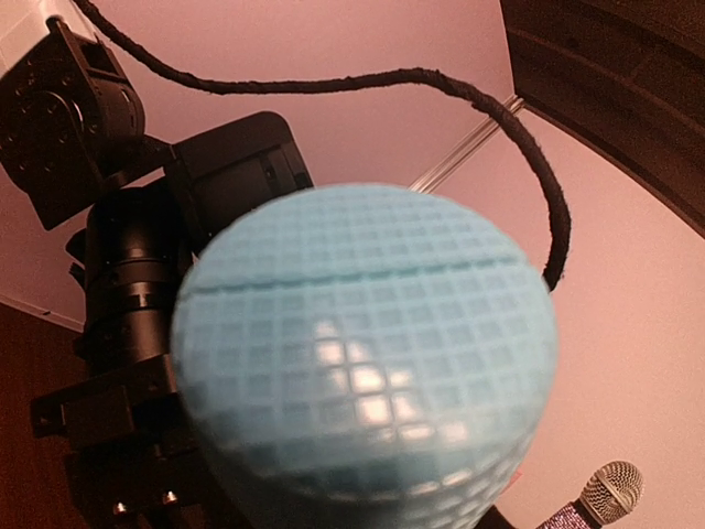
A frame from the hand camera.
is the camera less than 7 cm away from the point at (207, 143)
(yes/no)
No.
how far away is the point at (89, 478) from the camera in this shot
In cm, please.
Roughly 8.3 cm.
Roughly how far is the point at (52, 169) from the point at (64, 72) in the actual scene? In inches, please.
That's roughly 1.5 in.
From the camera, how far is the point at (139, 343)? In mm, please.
Estimated at 120 mm.
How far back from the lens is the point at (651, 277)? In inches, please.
21.1 in from the camera.
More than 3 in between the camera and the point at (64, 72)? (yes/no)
Yes.
